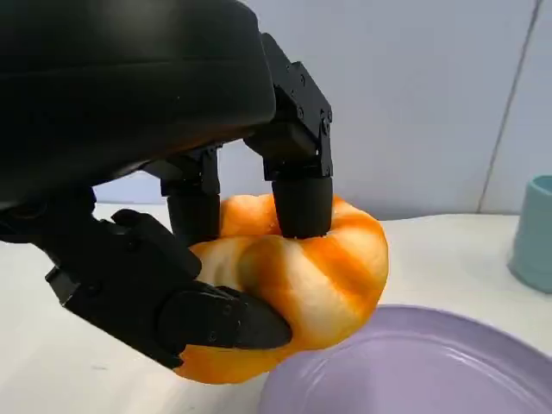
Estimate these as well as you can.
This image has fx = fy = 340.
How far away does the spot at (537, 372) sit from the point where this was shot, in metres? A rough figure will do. 0.21 m
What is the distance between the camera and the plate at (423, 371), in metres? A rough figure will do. 0.23 m
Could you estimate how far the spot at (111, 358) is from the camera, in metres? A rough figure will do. 0.26 m
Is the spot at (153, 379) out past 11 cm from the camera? yep
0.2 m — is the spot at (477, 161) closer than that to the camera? nope
